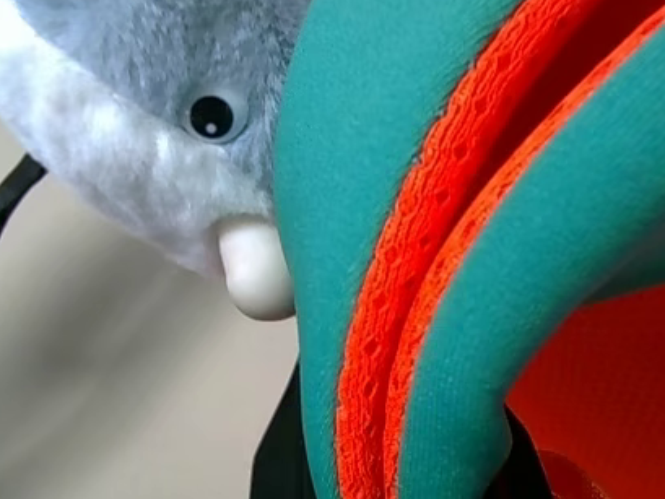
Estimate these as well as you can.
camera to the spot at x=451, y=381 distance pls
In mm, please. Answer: around 61 mm
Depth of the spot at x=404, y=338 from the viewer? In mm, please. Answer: around 65 mm
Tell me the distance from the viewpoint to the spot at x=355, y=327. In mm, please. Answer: around 67 mm
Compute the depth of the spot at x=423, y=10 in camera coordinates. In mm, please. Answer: around 64 mm
